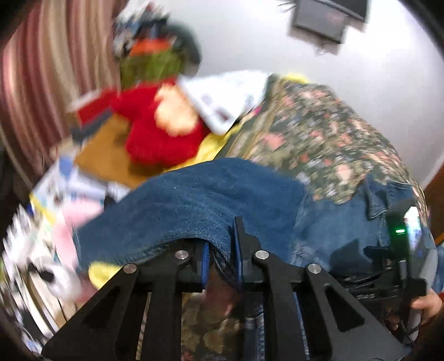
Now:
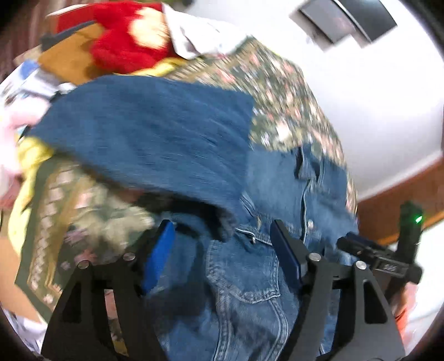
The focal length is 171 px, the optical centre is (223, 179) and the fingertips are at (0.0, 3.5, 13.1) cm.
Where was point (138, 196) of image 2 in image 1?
[228, 308]
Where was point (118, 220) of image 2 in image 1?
[214, 331]
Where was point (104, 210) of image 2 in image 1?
[200, 326]
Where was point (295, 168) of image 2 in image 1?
[365, 209]
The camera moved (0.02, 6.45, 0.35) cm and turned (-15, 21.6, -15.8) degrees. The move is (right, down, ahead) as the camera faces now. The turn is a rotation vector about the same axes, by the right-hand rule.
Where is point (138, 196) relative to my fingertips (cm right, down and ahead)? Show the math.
Match in image 1: (228, 308)
Lens distortion: too large to triangulate
Depth ≈ 13.8 cm
Right of the camera ≈ -7.5 cm
Down from the camera ≈ 1.5 cm
From the fingertips = (right, down, depth) − fingertips = (-7.5, 1.5, 13.8) − (0.0, 3.5, 13.1) = (-7.5, -2.0, 0.7) cm
Between the fingers? no
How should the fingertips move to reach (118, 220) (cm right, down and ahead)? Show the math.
Match in image 1: (214, 331)
Lens distortion: too large to triangulate
Depth ≈ 12.5 cm
Right of the camera ≈ -9.0 cm
Down from the camera ≈ 3.6 cm
From the fingertips = (right, down, depth) − fingertips = (-9.0, 3.6, 12.5) − (0.0, 3.5, 13.1) = (-9.0, 0.1, -0.6) cm
Between the fingers? no
